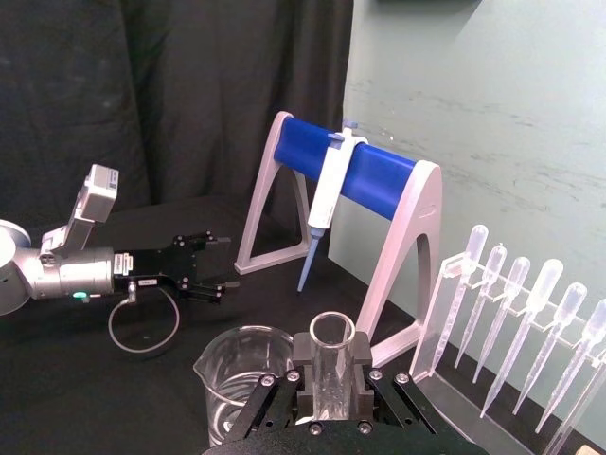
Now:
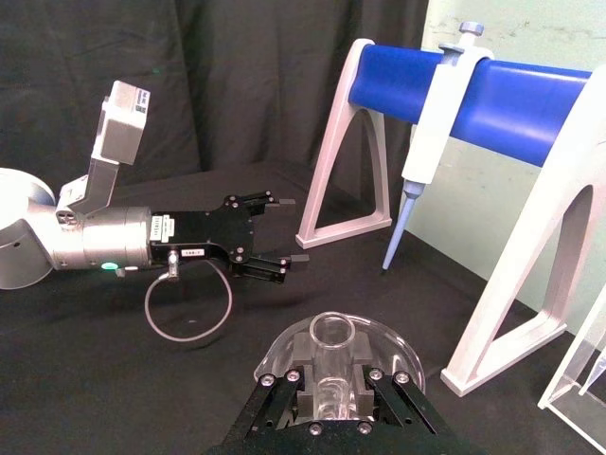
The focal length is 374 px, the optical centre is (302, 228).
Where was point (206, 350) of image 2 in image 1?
[158, 359]
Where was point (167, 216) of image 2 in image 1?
[126, 254]
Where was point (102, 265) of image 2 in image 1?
[74, 294]
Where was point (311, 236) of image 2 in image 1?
[247, 264]
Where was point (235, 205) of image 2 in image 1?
[181, 243]
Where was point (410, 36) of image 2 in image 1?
[333, 91]
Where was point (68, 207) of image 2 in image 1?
[50, 251]
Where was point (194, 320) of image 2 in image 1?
[148, 336]
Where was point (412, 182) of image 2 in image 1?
[314, 227]
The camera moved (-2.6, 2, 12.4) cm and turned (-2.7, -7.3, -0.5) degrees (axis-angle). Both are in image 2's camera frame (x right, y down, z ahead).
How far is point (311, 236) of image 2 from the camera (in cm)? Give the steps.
Match in image 1: (247, 264)
Lens distortion: small
With the camera's turn undone = (247, 264) rotated by (2.7, 7.3, 0.5) degrees = (295, 246)
Disparity in x = 295 - 311 = -16 px
Pixels from centre = 295 - 302 = -7 px
Depth = (focal length * move right - pixels from centre * move ahead) / disparity = (374 * (-2.6) - (-7) * 12.4) / (-16) = (-972.4 - (-86.8)) / (-16) = -885.6 / (-16) = 55.4 cm
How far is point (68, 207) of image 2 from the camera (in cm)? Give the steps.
Match in image 1: (50, 251)
Lens distortion: small
With the camera's turn undone = (50, 251) rotated by (2.7, 7.3, 0.5) degrees = (114, 230)
Disparity in x = 114 - 68 = 46 px
Pixels from centre = 114 - 302 = -188 px
Depth = (focal length * move right - pixels from centre * move ahead) / disparity = (374 * (-2.6) - (-188) * 12.4) / 46 = (-972.4 - (-2331.2)) / 46 = 1358.8 / 46 = 29.5 cm
